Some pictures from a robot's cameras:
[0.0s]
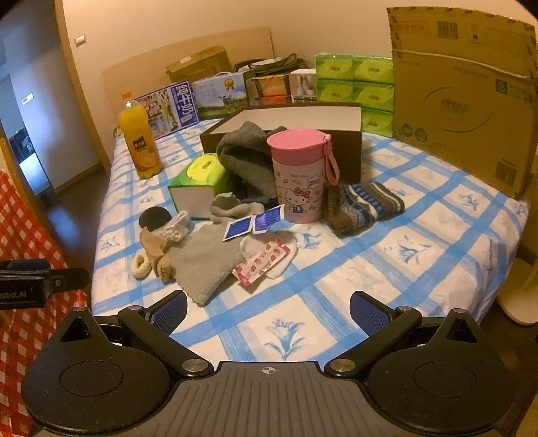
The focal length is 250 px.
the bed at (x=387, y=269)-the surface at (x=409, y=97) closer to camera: The bed at (x=387, y=269)
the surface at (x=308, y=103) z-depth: 61.1 centimetres
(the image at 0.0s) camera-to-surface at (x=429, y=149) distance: 54.0 centimetres
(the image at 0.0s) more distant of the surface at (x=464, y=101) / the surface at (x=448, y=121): The surface at (x=448, y=121)
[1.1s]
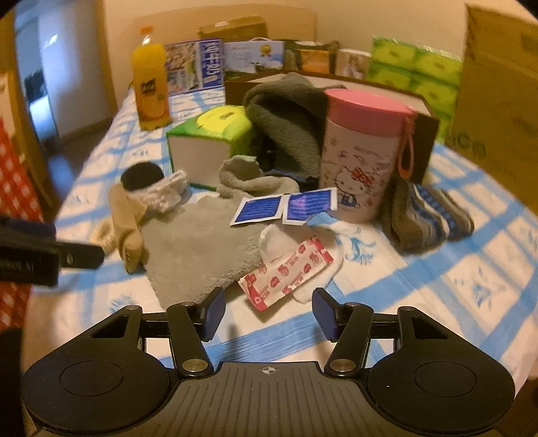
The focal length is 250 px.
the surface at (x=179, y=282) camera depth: 20.0 centimetres
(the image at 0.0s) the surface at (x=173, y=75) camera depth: 136.5 centimetres
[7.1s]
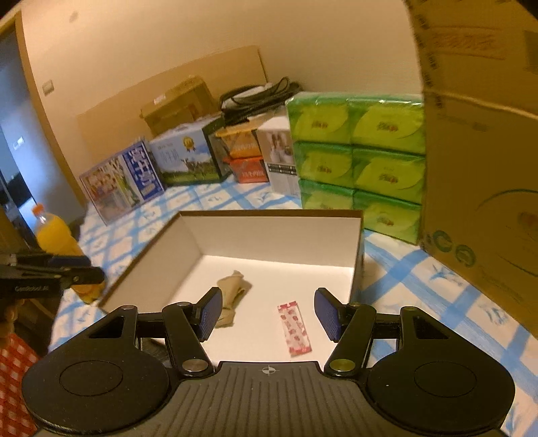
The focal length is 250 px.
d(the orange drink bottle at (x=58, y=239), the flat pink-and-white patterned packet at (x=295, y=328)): 52.6 centimetres
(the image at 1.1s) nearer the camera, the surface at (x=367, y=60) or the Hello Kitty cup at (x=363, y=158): The Hello Kitty cup at (x=363, y=158)
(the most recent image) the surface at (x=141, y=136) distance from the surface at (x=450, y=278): 168.6 centimetres
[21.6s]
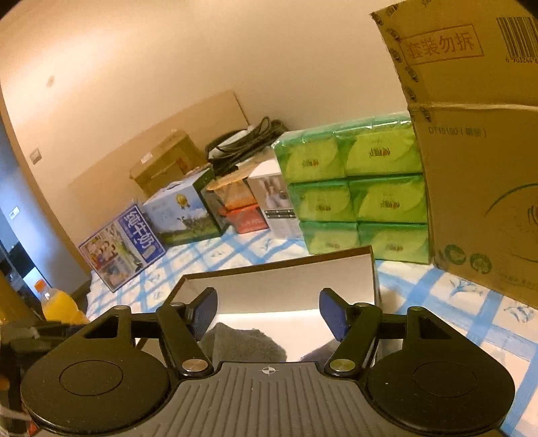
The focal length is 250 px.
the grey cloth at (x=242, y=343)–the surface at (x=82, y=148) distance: 166.1 centimetres
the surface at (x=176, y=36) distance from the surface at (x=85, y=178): 119.1 centimetres
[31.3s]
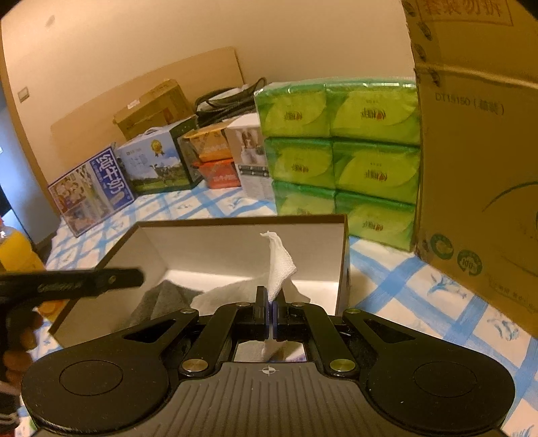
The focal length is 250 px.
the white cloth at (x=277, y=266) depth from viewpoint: 12.7 centimetres
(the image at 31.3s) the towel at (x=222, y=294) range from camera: 31.5 centimetres
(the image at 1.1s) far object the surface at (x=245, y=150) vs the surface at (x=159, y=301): The surface at (x=245, y=150)
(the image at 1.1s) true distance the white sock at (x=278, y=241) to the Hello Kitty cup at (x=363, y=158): 11.7 centimetres
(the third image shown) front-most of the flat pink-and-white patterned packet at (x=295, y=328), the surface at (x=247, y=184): The flat pink-and-white patterned packet at (x=295, y=328)
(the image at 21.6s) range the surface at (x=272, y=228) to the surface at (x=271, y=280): 26.9 centimetres
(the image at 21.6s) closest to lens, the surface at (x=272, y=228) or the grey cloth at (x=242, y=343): The grey cloth at (x=242, y=343)
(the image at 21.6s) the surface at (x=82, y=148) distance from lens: 126.5 centimetres
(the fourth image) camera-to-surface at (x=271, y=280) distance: 39.1 centimetres
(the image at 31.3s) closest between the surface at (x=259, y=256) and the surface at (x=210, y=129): The surface at (x=259, y=256)
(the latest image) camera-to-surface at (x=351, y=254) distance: 37.3 centimetres
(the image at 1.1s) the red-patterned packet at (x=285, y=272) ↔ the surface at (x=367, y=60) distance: 70.2 centimetres
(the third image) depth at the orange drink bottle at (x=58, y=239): 41.6 centimetres
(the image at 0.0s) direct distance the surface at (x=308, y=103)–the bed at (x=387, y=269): 49.8 centimetres
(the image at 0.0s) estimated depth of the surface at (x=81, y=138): 214.8 centimetres
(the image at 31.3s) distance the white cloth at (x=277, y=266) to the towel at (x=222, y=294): 20.8 centimetres
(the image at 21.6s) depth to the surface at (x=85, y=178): 128.2 centimetres
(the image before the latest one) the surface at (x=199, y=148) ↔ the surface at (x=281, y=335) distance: 149.8 centimetres
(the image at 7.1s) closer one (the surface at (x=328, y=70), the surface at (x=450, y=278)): The surface at (x=450, y=278)
